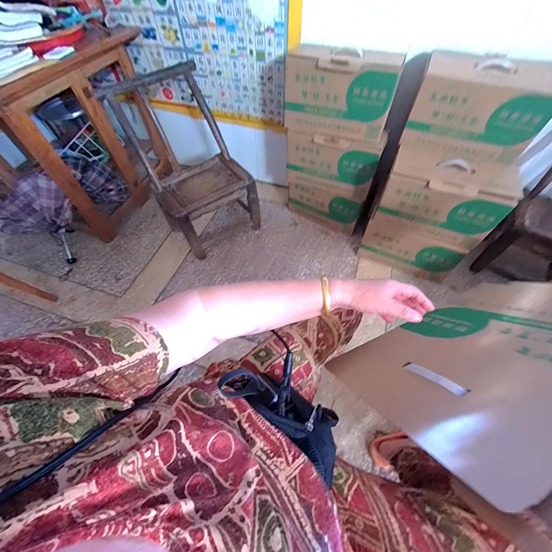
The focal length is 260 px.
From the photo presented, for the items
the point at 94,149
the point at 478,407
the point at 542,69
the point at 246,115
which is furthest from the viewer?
the point at 94,149

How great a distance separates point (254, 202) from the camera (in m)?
1.227

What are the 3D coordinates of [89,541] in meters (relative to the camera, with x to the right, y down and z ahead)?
(-0.111, 0.158, 0.155)

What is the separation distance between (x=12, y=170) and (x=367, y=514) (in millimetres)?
2033

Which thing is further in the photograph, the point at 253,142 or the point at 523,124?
the point at 253,142

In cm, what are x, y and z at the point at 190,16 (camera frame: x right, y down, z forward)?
(-33.2, -101.3, 102.0)

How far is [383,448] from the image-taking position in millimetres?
785

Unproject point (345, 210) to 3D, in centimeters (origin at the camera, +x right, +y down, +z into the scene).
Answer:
(32.5, -30.7, 122.0)

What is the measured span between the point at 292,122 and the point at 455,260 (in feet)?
2.766

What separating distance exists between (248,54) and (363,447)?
1.515 m

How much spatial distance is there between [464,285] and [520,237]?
28.5 cm

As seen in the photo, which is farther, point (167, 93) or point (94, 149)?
point (94, 149)

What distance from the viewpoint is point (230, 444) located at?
29.2 cm

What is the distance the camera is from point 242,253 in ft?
4.185

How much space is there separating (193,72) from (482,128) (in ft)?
3.705

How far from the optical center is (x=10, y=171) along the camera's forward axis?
4.461ft

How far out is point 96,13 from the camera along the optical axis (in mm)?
1016

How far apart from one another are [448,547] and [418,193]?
874 millimetres

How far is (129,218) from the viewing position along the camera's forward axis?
1.478 meters

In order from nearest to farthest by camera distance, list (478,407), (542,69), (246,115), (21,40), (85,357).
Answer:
(85,357) < (478,407) < (542,69) < (21,40) < (246,115)

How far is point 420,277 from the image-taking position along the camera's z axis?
117.0 cm

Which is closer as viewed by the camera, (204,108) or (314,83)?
(314,83)

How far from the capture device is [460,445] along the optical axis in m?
0.311
